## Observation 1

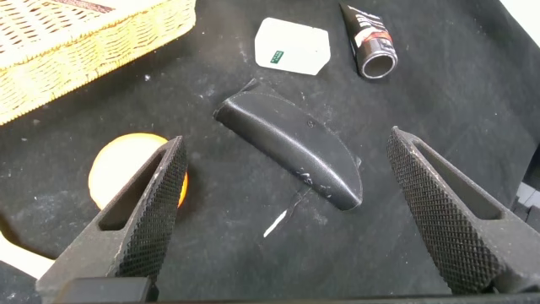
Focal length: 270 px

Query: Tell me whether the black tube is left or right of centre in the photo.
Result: Right
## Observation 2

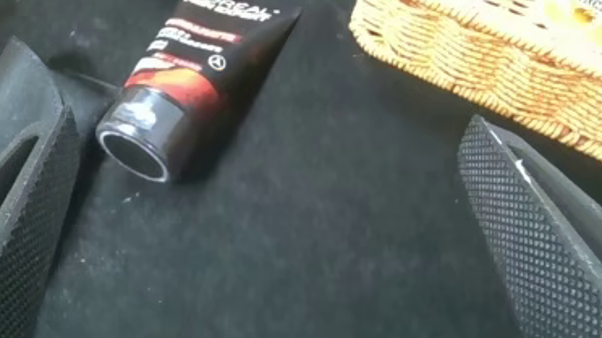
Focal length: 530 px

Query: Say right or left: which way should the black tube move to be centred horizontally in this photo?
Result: Right
